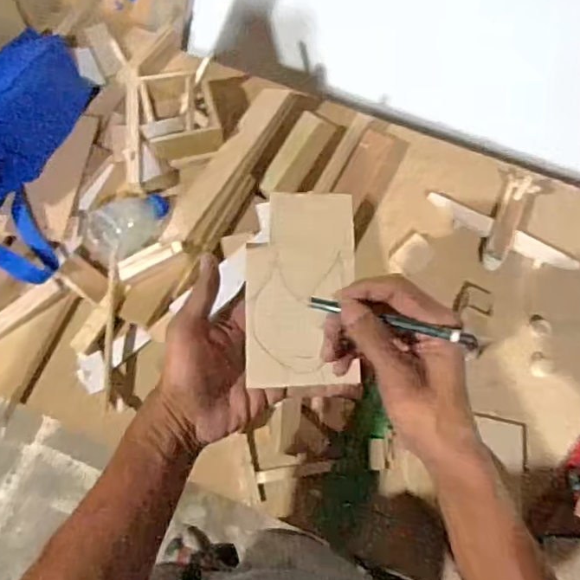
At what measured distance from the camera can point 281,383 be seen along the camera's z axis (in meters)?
0.468

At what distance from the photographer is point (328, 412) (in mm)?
654

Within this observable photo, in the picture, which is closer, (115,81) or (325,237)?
(325,237)

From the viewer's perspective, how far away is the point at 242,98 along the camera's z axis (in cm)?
80.8

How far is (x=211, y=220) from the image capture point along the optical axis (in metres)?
0.683

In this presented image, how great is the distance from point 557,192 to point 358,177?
0.950ft

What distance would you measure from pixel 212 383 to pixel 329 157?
392mm

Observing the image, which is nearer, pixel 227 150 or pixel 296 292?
pixel 296 292

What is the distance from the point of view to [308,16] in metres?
1.119

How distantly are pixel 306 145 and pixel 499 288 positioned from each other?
31.0 centimetres

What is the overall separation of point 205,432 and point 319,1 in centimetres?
96.3

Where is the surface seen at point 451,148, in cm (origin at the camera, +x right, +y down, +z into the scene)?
(21.9, -19.9, 78.6)

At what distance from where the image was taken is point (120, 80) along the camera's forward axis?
765 millimetres

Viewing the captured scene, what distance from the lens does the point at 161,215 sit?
0.709 metres

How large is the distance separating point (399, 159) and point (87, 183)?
0.419m

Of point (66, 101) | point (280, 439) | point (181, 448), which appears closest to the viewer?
point (181, 448)

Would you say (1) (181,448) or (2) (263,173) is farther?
(2) (263,173)

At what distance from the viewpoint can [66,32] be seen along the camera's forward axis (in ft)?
2.624

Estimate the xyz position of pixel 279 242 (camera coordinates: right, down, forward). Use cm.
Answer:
(-1.1, -4.1, 47.0)

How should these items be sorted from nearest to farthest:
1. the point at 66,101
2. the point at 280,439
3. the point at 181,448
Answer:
the point at 181,448
the point at 280,439
the point at 66,101

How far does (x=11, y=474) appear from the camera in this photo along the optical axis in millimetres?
1357

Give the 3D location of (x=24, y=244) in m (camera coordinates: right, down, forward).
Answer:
(-0.323, -0.058, 0.671)

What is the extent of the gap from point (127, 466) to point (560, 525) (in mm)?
462
